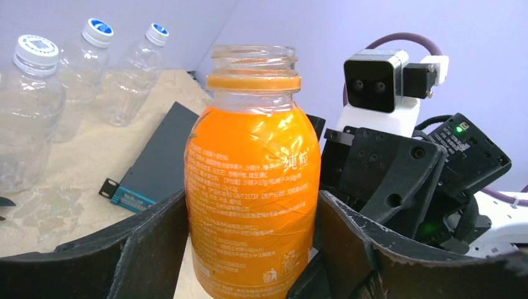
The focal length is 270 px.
Pulled directly away from the camera, would the cap near (x=98, y=32) lead the way ahead of the bottle near (x=251, y=159)?
Yes
If things can only be pushed rightward in the camera's view, which of the bottle near (x=251, y=159) or the cap near (x=98, y=32) should be pushed to widen the gap between them?
The bottle
Suppose a cable pulls the bottle near (x=251, y=159) and the cap near (x=98, y=32) toward the lens at the same speed. Does the bottle near (x=251, y=159) arrive first?
Yes
After spinning the image a half circle, would the cap near (x=98, y=32) lie right or left of centre?
Right
